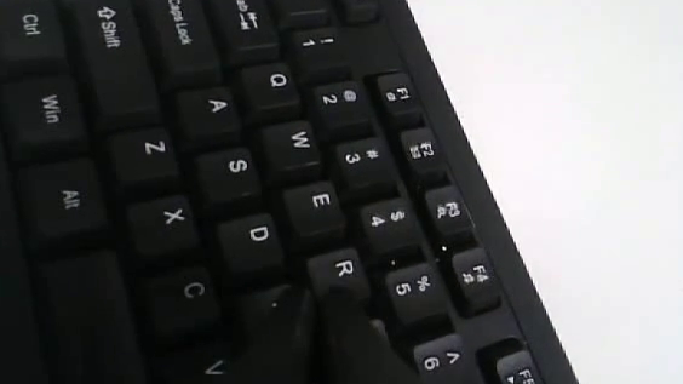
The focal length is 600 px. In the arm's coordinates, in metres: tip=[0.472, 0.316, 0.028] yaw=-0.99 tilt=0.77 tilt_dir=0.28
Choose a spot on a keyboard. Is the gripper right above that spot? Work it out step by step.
Keyboard: at (105, 135)
Where the gripper would land: (289, 371)
Gap right in the image ≈ -0.048 m
Gap up in the image ≈ 0.055 m
Image right, in the arm's axes = (cos(yaw), sin(yaw)) = (cos(-0.99), sin(-0.99)) = (0.549, -0.836)
Image up, in the arm's axes = (-sin(yaw), cos(yaw)) = (0.836, 0.549)
Move = gap right × image right + gap up × image up = -0.048 × (0.549, -0.836) + 0.055 × (0.836, 0.549) = (0.020, 0.070) m
Target = tip + move = (0.472, 0.316) + (0.020, 0.070) = (0.492, 0.386) m
Distance to move = √(0.020² + 0.070²) = 0.073 m
Lined up (within 0.02 m)? 0.073 ≥ 0.02, so no
